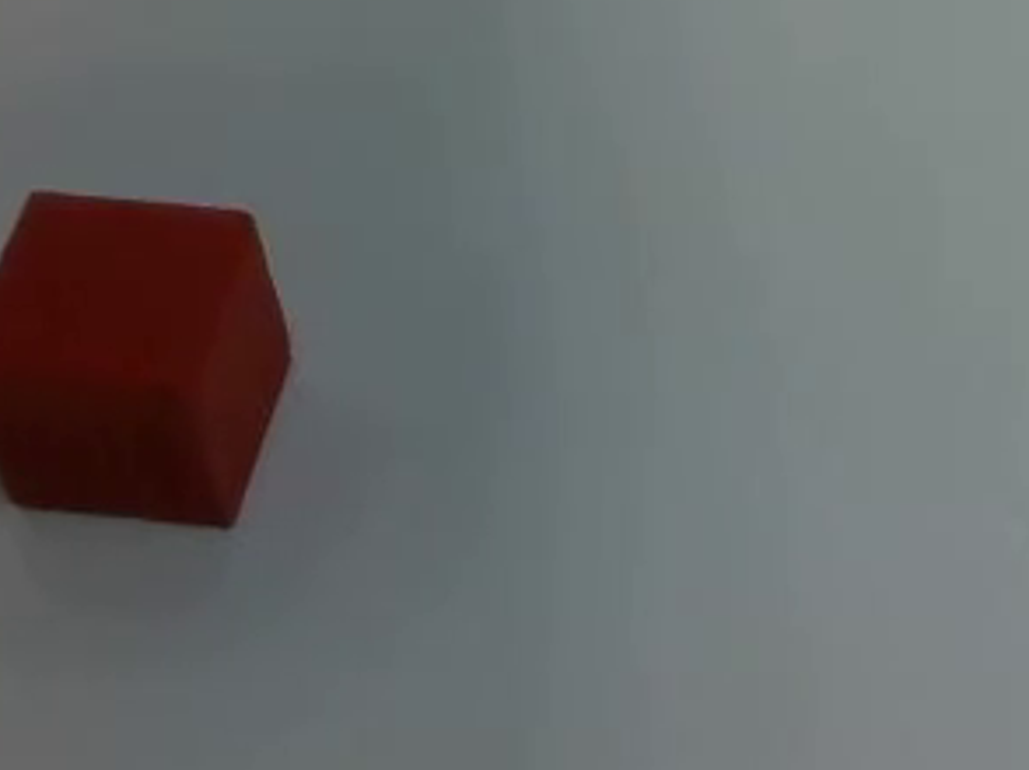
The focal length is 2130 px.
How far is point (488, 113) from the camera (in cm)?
54.1
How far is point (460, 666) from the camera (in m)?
0.435
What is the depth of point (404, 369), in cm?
48.6
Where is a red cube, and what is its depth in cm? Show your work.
Location: (124, 362)
Edge pixels: (105, 512), (137, 202)
Apparent span = √((137 - 105)² + (512 - 202)²) = 312 px
Actual span ≈ 6.6 cm
Distance from the camera = focal length × actual span / apparent span = 2130 × 6.6 / 312 = 45.1 cm
